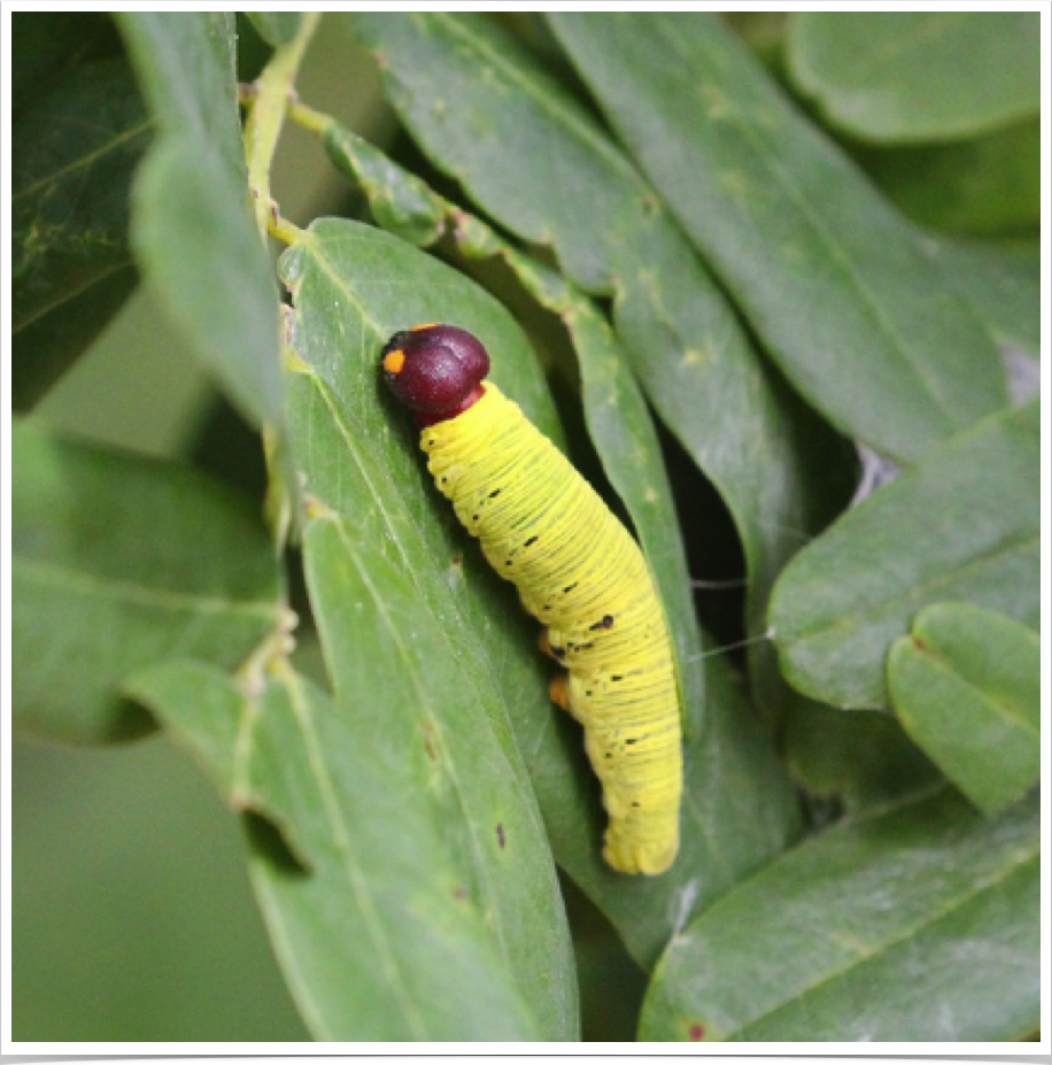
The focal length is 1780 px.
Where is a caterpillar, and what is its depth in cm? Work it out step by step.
Location: (561, 581)
Edge pixels: (432, 324), (675, 853)
Size in the image = sqrt((675 - 432)**2 + (853 - 324)**2) = 582 px
Physical size ~ 3.2 cm
Distance from the camera = focal length * physical size / size in the image = 1780 * 3.2 / 582 = 9.8 cm
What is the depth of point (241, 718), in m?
0.073
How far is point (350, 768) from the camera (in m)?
0.075
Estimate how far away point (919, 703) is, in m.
0.104
